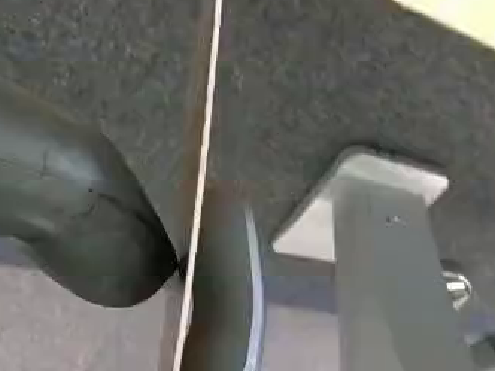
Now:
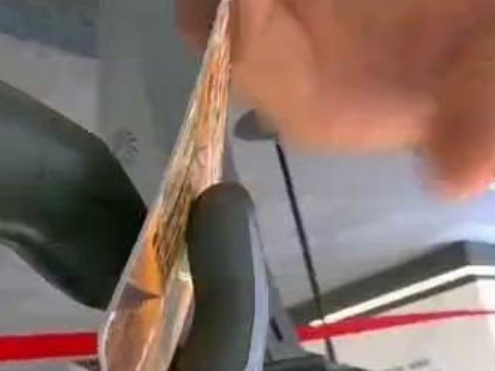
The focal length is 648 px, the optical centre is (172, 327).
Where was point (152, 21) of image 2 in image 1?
[398, 281]
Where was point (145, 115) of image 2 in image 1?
out of view
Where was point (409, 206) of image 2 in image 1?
out of view
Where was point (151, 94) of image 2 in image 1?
[406, 354]
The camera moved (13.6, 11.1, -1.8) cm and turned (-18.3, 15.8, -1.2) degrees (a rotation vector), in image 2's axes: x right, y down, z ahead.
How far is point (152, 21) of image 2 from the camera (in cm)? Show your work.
Match in image 1: (398, 281)
Lens distortion: small
With the camera's turn undone = (398, 281) rotated by (18.3, -15.8, 1.2) degrees = (222, 72)
Shift in x = 222 − 152 = 70 px
Pixels from centre = 222 − 172 = 50 px
Depth = (focal length × move right − pixels from centre × move ahead) ÷ shift = (648 × 13.6 − 50 × (-1.8)) ÷ 70 = (8812.8 − (-90)) ÷ 70 = 8902.8 ÷ 70 = 127.2 cm
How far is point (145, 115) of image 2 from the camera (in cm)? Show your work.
Match in image 1: out of view, so can't triangulate
Depth by eye ≈ 120.1 cm
